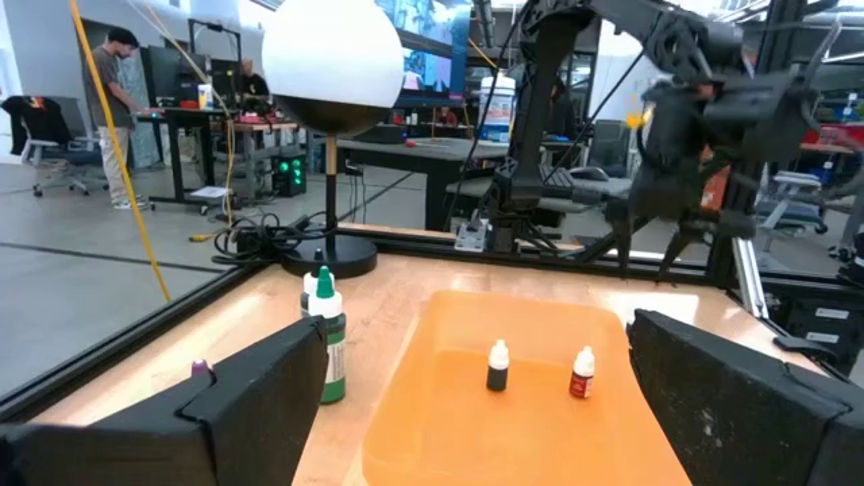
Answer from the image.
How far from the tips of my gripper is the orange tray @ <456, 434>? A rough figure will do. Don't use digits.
twenty-eight centimetres

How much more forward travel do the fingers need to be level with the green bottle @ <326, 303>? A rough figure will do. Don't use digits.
twenty-two centimetres

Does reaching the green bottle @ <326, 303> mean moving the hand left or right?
left

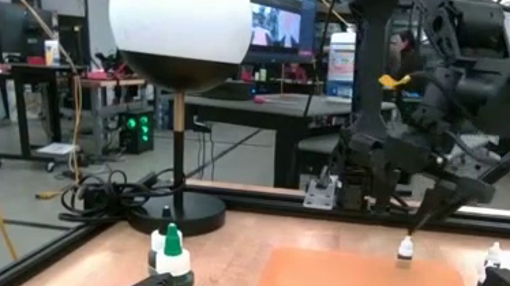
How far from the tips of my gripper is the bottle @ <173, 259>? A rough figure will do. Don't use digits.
twenty-seven centimetres

